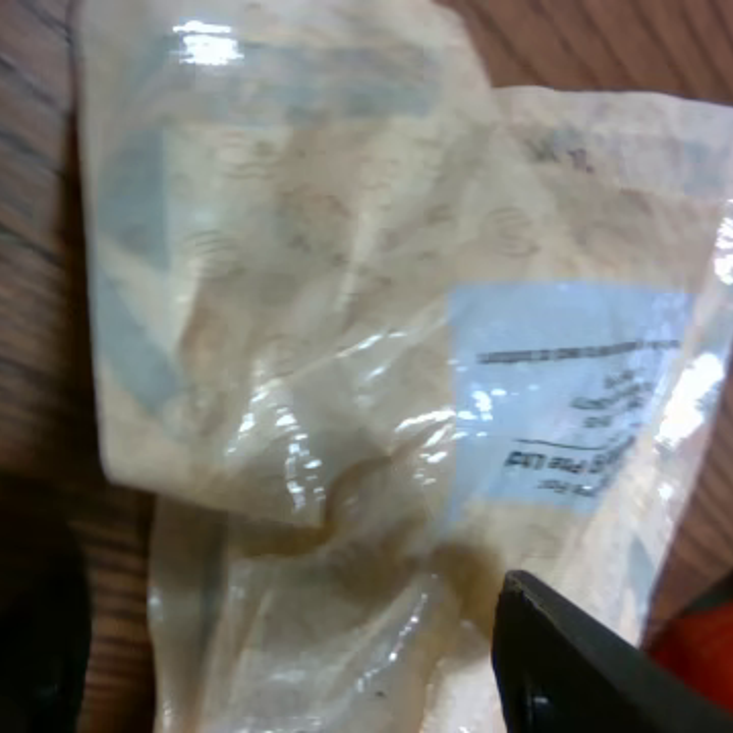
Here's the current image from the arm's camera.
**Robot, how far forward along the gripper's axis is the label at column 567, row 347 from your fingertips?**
0.037 m

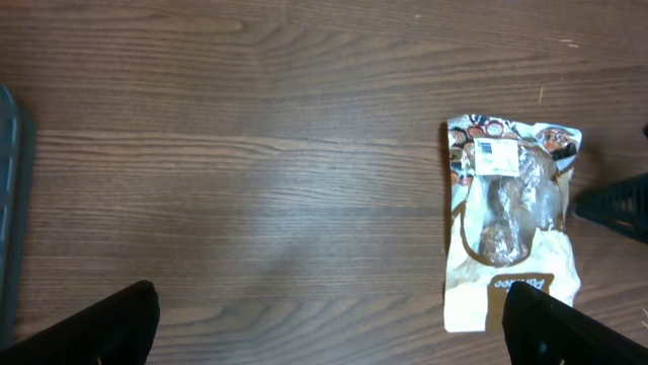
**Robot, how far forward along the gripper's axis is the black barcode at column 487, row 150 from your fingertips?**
0.268 m

